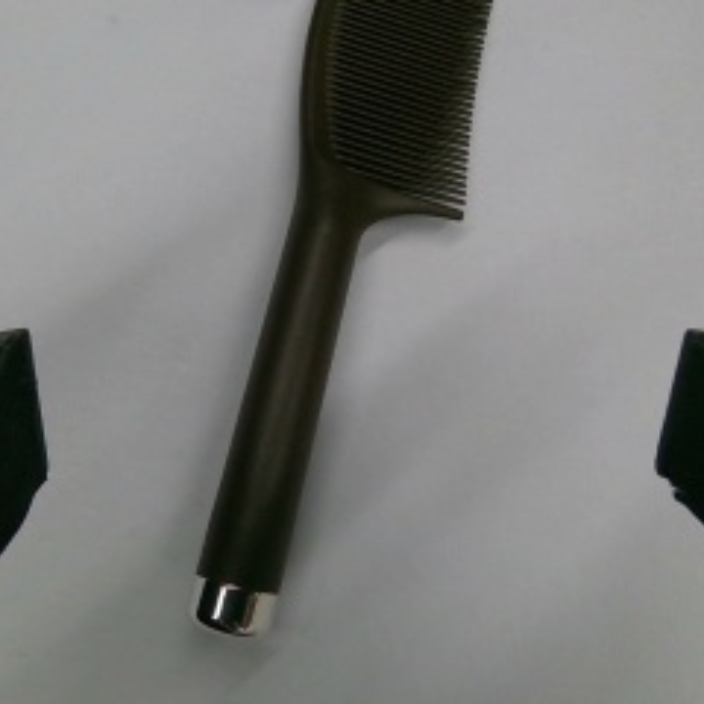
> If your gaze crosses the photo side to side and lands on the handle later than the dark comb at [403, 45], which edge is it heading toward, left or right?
left
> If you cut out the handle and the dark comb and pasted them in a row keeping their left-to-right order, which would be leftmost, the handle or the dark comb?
the handle
